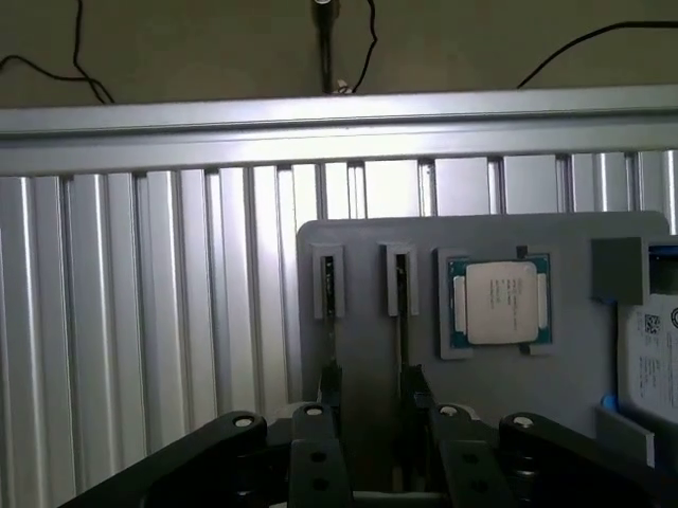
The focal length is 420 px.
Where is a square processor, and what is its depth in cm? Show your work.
Pixel: (500, 302)
Opposite edges: (451, 303), (548, 299)
Apparent size = √((548 − 451)² + (303 − 299)²) = 97 px
Real size ≈ 5.1 cm
Depth = focal length × real size / apparent size = 420 × 5.1 / 97 = 22.1 cm
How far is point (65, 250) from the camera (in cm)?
23.3
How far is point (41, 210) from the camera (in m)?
0.230
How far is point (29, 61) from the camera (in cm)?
103.1
